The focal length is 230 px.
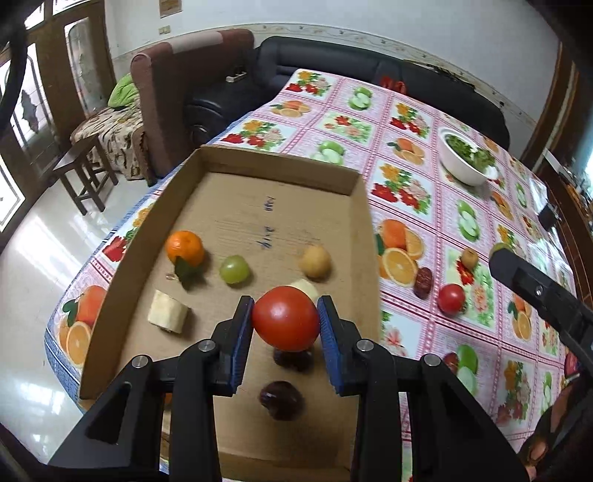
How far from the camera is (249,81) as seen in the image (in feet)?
4.046

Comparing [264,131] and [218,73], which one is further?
[218,73]

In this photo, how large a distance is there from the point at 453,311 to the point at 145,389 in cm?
24.9

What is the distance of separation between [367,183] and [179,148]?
1.336 meters

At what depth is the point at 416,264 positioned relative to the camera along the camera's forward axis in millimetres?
227

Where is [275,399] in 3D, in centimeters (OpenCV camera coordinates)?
(-0.6, 10.2, 12.4)

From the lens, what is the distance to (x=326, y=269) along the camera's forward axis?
198 mm

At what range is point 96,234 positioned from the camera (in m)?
1.156

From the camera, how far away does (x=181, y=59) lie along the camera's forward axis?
2.729 feet

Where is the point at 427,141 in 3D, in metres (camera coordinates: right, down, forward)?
(0.305, -0.218, 0.386)

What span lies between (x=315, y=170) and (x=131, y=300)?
0.787 feet

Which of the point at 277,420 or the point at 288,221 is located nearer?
the point at 277,420

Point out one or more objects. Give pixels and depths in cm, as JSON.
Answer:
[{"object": "brown armchair", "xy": [185, 96], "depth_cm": 104.8}, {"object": "cardboard tray", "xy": [282, 171], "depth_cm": 26.8}, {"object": "green fruit", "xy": [234, 270], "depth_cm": 18.2}, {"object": "tan fruit", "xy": [314, 261], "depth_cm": 19.3}, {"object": "red tomato", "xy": [286, 318], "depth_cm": 10.2}]

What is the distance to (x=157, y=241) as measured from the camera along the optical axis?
0.203m

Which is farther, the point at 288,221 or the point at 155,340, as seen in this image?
the point at 288,221

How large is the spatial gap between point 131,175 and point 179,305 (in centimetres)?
177.2

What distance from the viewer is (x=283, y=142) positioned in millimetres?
340

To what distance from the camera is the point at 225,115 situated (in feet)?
3.493
